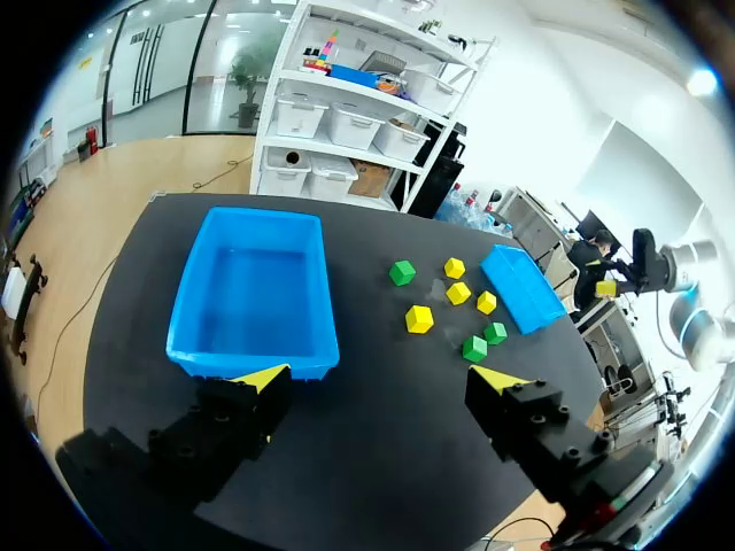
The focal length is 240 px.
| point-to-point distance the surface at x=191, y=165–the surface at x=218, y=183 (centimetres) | 50.2 |
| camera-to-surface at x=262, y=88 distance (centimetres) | 184.6 |
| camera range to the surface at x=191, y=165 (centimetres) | 150.4 |
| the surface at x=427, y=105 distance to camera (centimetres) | 119.2 |
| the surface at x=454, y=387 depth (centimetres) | 32.3 |
